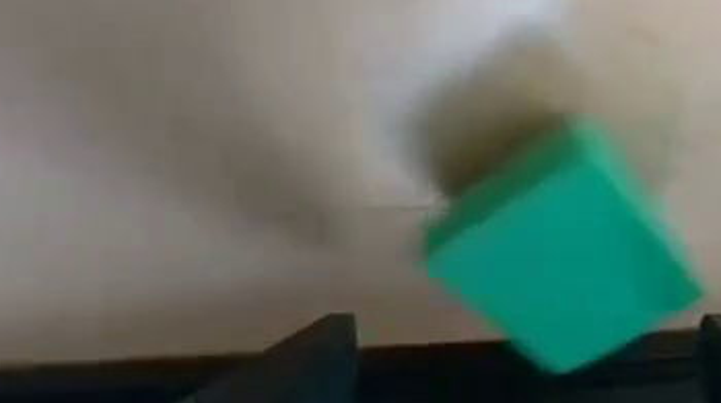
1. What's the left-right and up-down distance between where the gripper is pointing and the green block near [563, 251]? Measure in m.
0.004 metres right / 0.016 metres up
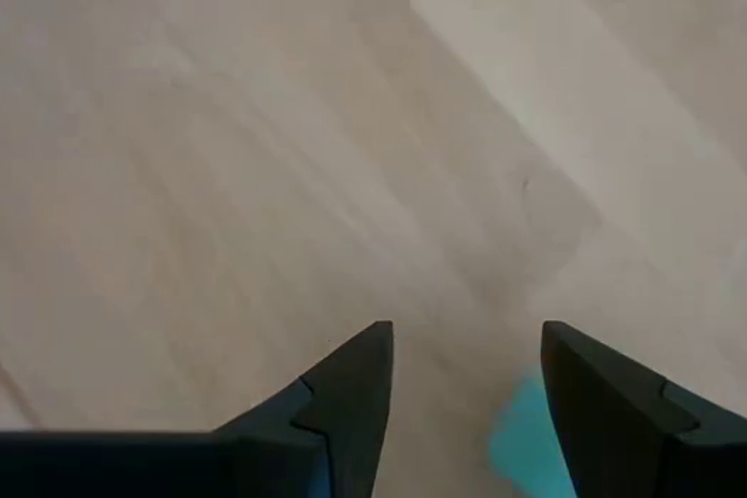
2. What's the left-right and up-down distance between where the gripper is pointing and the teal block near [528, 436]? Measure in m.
0.023 metres right / 0.048 metres down
